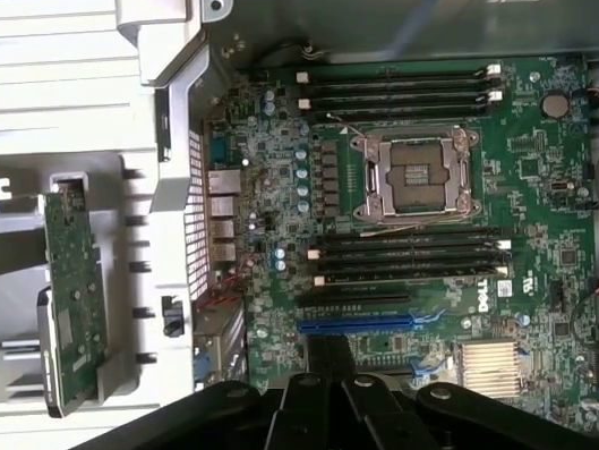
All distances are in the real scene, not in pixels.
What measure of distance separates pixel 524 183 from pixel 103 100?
35.4 cm

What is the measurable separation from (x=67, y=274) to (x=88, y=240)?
0.038 meters

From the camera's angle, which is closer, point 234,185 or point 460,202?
point 234,185

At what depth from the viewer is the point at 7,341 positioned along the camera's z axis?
1.164 ft

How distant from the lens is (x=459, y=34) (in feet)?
0.989

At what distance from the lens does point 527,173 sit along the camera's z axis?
0.356m

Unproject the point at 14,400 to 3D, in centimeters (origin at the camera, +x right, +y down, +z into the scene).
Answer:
(-23.0, 14.1, 35.9)

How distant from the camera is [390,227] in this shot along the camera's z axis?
356 mm

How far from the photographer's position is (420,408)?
0.106m

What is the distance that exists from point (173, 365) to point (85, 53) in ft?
0.957

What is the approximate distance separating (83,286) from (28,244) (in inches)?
2.26

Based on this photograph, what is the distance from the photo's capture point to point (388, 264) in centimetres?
35.4

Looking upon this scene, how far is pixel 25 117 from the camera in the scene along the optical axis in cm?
37.4

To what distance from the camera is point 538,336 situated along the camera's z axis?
0.364 metres

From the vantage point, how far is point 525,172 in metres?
0.356

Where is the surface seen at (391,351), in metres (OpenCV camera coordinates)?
(0.074, 0.102, 0.364)

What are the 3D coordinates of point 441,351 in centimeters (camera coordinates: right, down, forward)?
(11.4, 10.2, 36.4)

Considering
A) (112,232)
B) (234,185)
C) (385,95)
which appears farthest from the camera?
(112,232)

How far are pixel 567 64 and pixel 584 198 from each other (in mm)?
108

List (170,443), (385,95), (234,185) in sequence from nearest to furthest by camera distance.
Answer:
(170,443), (234,185), (385,95)

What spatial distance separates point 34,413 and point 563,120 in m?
0.507

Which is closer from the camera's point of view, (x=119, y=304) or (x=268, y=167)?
(x=268, y=167)

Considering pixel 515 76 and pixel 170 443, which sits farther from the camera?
pixel 515 76
